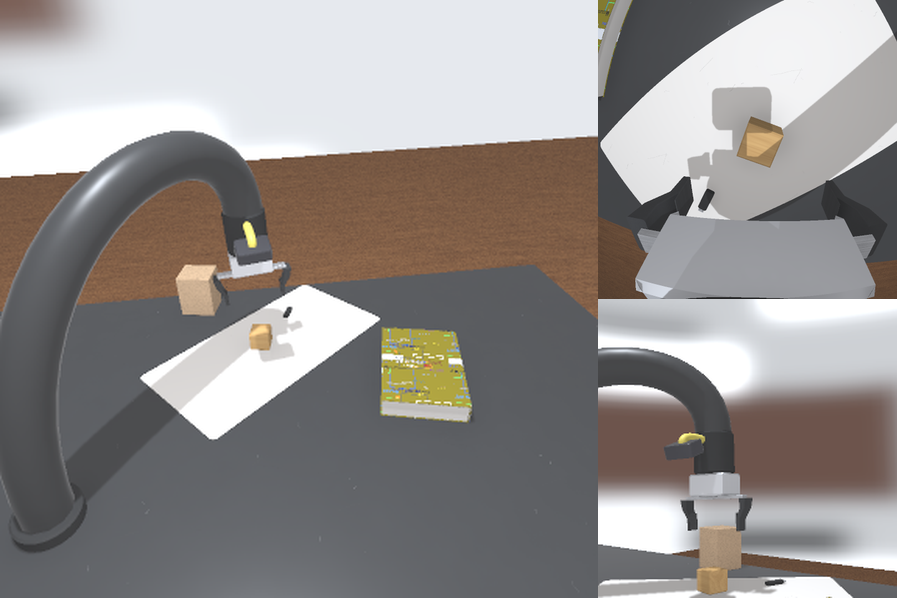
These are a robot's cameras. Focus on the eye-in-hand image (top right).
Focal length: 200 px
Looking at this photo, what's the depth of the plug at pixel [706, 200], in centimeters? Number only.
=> 27
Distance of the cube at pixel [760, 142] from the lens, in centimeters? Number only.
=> 20
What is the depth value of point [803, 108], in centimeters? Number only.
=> 22
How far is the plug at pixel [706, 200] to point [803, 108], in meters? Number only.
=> 0.17
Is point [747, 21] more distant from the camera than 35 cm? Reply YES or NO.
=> NO
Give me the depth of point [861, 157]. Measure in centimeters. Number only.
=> 23
